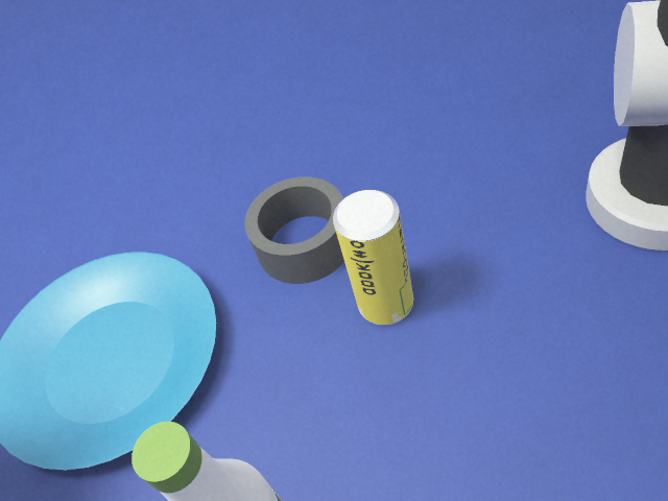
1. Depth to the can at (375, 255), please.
515 mm.
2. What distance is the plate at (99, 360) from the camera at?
633 mm.
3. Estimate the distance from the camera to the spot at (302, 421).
559 mm.
